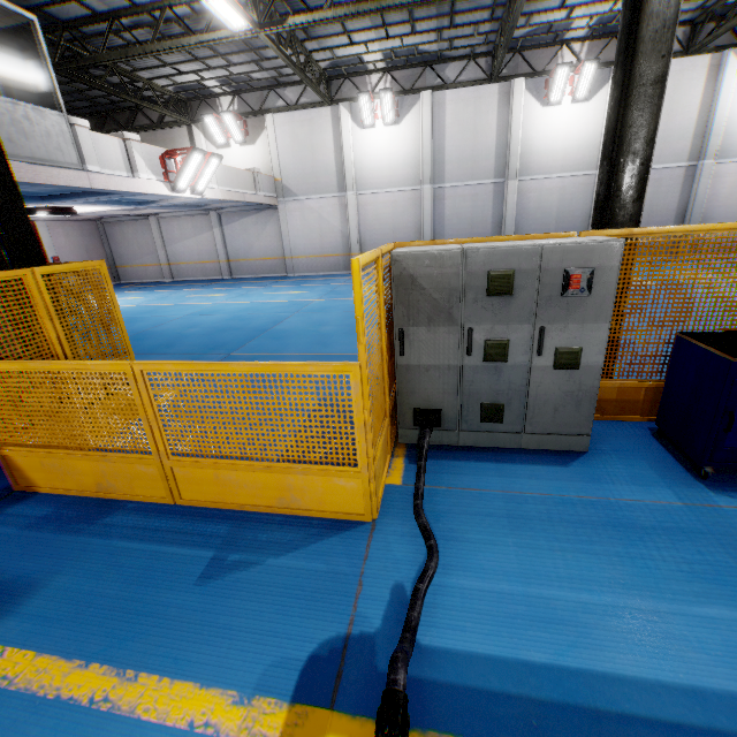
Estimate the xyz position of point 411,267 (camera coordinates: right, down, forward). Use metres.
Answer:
(0.43, -0.99, 3.63)

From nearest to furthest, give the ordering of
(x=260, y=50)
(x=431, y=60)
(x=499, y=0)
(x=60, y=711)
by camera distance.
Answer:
(x=60, y=711) → (x=499, y=0) → (x=260, y=50) → (x=431, y=60)

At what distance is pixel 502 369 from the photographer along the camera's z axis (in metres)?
3.83

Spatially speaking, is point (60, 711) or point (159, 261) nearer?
point (60, 711)

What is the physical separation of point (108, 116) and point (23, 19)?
15.1 metres

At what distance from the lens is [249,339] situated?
9.23m

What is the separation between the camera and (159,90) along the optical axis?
57.0 ft

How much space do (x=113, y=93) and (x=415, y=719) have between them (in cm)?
2094

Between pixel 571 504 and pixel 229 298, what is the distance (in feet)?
48.3

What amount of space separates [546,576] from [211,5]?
1320cm

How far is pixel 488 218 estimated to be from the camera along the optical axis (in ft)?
60.6

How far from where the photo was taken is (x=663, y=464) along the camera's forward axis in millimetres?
3744

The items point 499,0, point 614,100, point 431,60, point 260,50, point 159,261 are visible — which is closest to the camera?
point 614,100

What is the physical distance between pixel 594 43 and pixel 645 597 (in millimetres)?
21315

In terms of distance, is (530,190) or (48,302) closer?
(48,302)

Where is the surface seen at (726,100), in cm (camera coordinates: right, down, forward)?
(1467, -1098, 1512)

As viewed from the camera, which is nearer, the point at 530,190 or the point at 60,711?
the point at 60,711

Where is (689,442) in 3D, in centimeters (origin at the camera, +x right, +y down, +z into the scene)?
(313, 73, 360)

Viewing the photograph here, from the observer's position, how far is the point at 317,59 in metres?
15.7

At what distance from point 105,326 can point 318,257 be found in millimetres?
16660

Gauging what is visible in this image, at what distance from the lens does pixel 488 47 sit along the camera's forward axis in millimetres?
15766

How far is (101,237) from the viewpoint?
22.7m

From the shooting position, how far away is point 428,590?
8.65 ft
